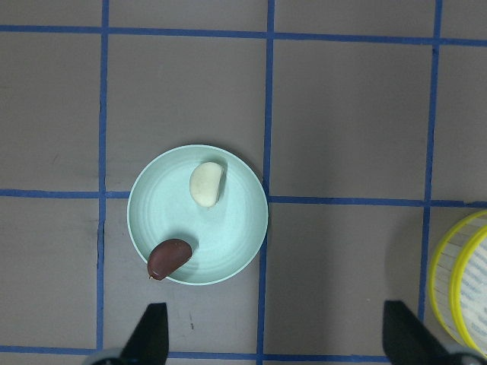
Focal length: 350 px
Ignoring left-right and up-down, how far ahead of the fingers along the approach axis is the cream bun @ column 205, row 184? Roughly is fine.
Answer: 0.33 m
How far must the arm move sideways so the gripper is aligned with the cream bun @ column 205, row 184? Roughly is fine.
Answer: 0.07 m to the left
